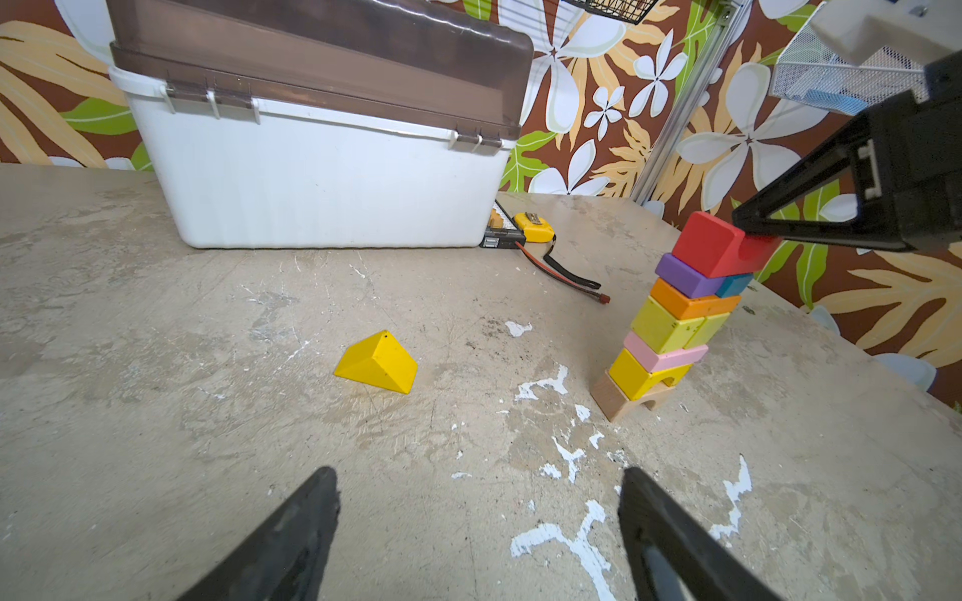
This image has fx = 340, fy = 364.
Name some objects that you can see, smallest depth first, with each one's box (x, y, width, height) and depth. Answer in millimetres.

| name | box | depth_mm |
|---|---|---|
| purple block | [655, 253, 71, 45] | 219 |
| orange block | [650, 278, 91, 42] | 223 |
| blue block | [715, 273, 39, 25] | 225 |
| yellow rectangular block | [631, 296, 75, 59] | 236 |
| yellow triangular block | [334, 330, 84, 64] | 240 |
| pink block | [624, 331, 84, 43] | 245 |
| yellow rectangular block | [684, 313, 47, 36] | 247 |
| yellow rectangular block | [609, 349, 83, 52] | 261 |
| white plastic storage box | [108, 0, 425, 248] | 279 |
| yellow tape measure | [514, 212, 41, 31] | 490 |
| white wire basket | [770, 17, 158, 99] | 493 |

